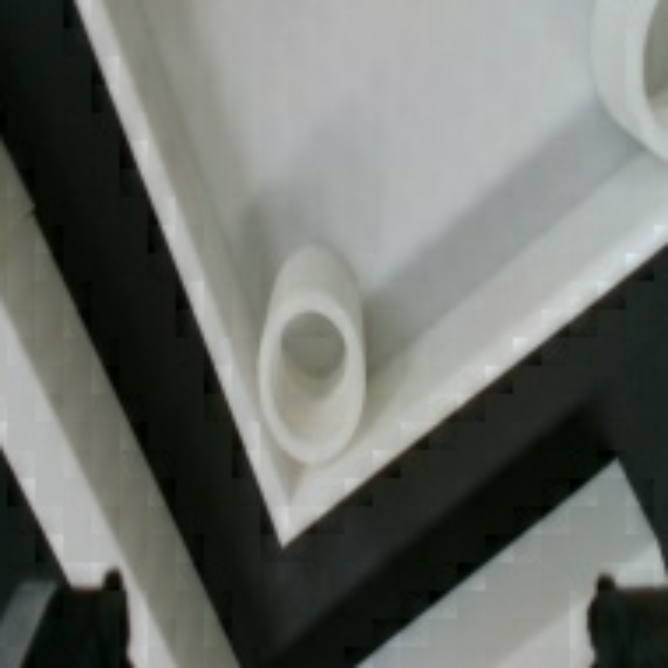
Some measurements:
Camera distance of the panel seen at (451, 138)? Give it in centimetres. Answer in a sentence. Looking through the camera, the panel seen at (451, 138) is about 18.0 cm away.
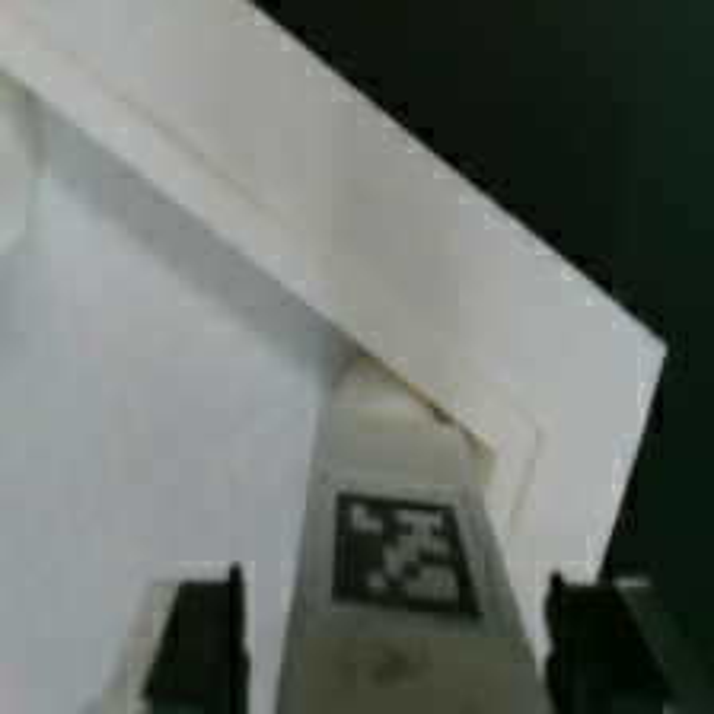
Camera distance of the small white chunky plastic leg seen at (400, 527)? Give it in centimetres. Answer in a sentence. Looking through the camera, the small white chunky plastic leg seen at (400, 527) is about 7.9 cm away.
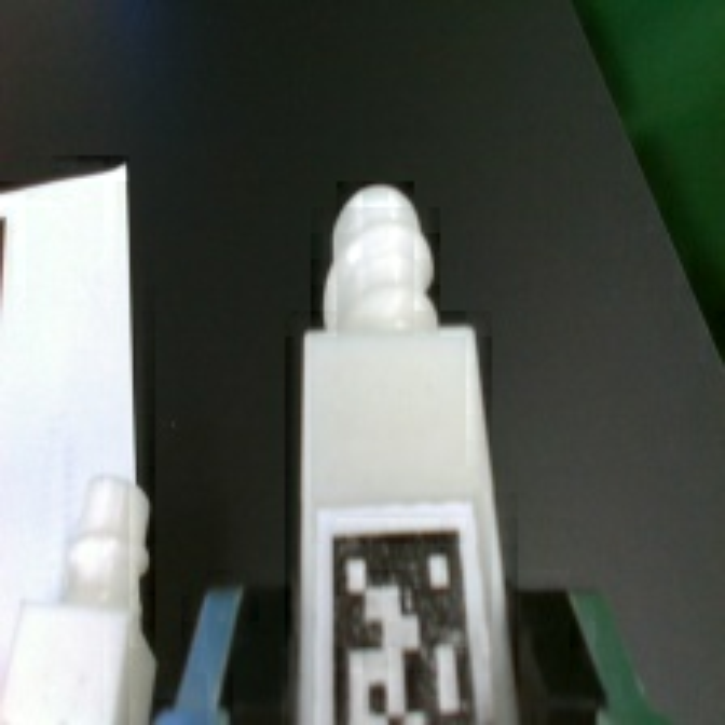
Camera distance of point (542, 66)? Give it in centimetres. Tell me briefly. Looking through the camera, point (542, 66) is about 29.1 cm away.
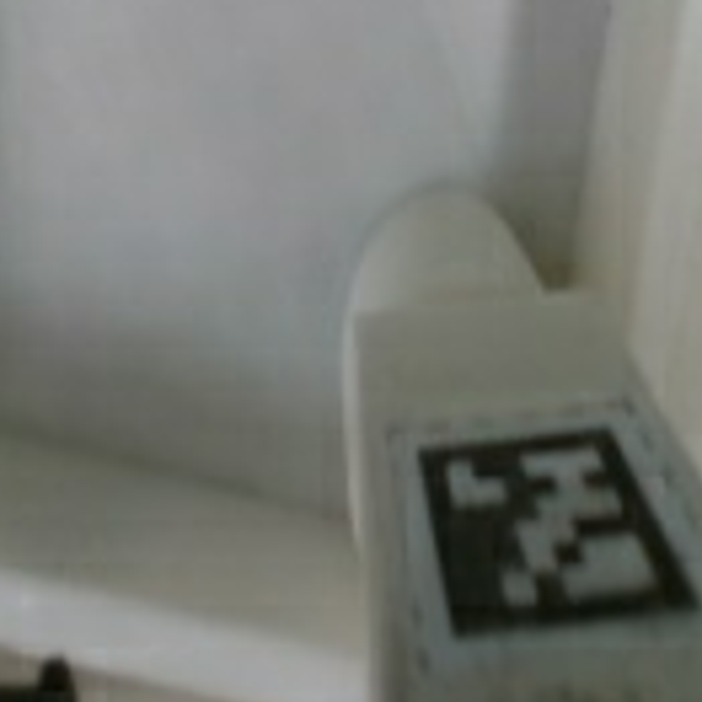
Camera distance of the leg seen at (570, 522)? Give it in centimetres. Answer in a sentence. Looking through the camera, the leg seen at (570, 522) is about 8.0 cm away.
